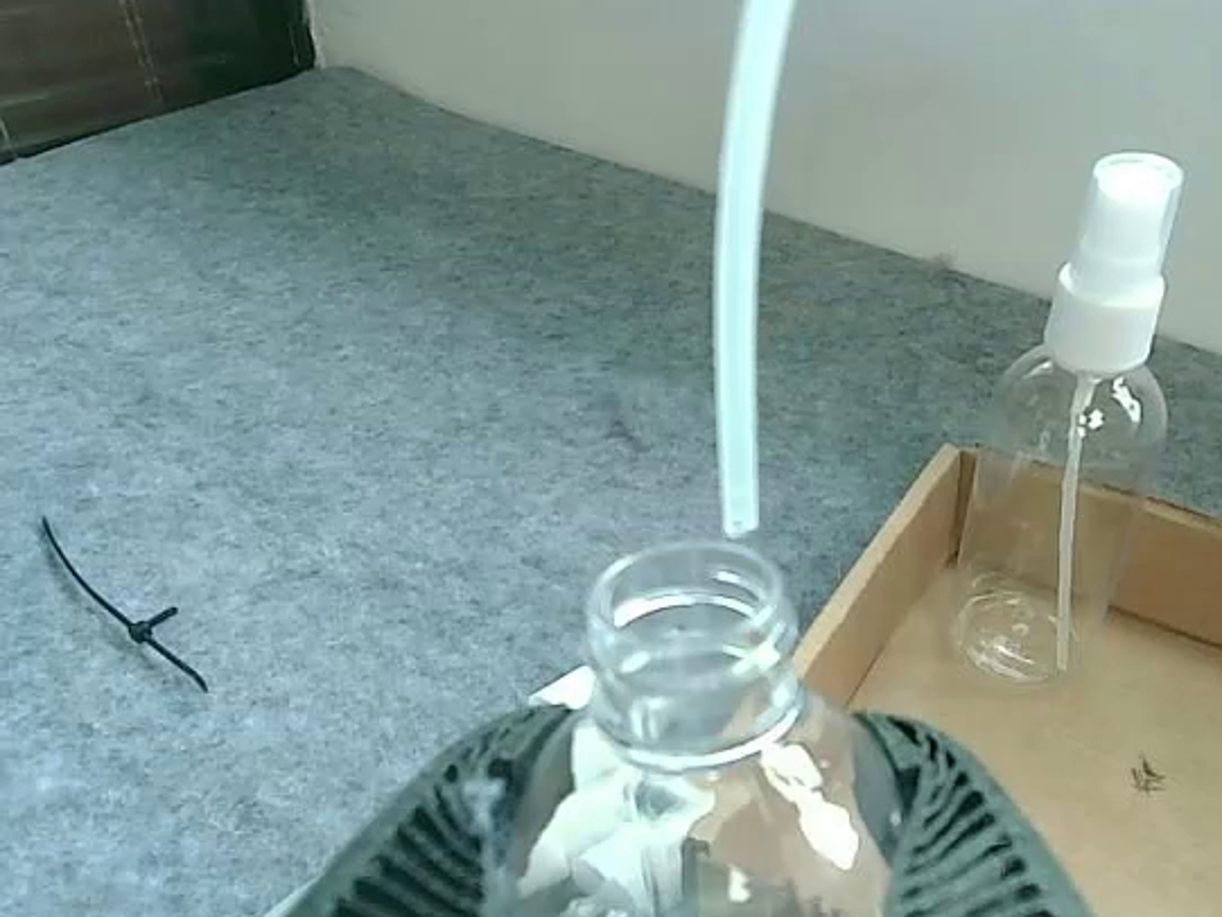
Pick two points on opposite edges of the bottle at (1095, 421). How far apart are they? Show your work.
Real size ≈ 3.9 cm
Edges: (998, 389), (1161, 443)
Size in pixels = sqrt((1161 - 998)^2 + (443 - 389)^2) = 172 px
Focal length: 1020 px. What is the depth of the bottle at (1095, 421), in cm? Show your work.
Depth = focal length * real size / size in pixels = 1020 * 3.9 / 172 = 23.1 cm
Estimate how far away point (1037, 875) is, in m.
0.090
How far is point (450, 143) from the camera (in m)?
0.577
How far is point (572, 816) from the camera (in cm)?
9.9
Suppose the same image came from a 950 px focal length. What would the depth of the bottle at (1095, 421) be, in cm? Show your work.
Depth = focal length * real size / size in pixels = 950 * 3.9 / 172 = 21.5 cm
